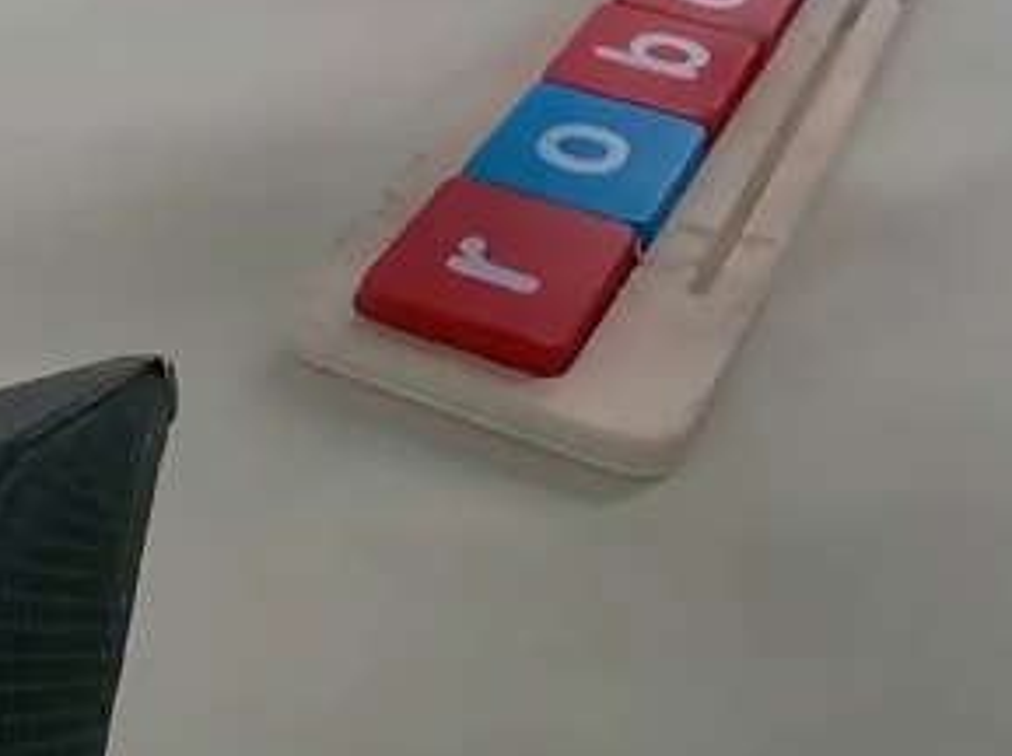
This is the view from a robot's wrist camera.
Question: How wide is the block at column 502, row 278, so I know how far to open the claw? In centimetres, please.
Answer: 3.3 cm

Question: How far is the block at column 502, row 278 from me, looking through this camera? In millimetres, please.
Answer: Its depth is about 201 mm.

